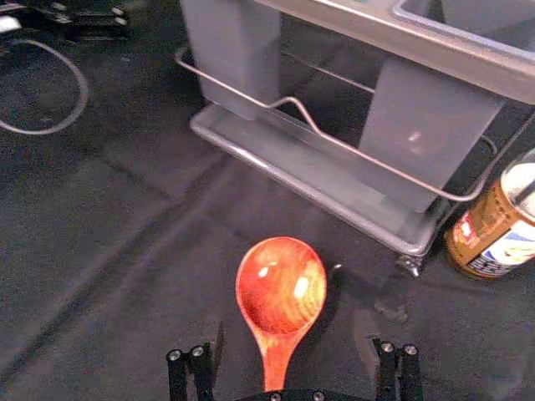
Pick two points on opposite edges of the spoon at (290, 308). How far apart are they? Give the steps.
Actual span ~ 5.4 cm
Endpoints: (247, 322), (324, 298)
Span in pixels = sqrt((324 - 247)**2 + (322 - 298)**2) = 81 px
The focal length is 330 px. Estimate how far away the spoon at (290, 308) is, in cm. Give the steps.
Distance = focal length * actual span / span in pixels = 330 * 5.4 / 81 = 22.0 cm
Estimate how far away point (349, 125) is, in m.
0.33
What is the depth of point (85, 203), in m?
0.29
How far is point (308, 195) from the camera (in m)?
0.27
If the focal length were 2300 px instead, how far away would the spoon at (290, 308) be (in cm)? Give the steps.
Distance = focal length * actual span / span in pixels = 2300 * 5.4 / 81 = 153.3 cm
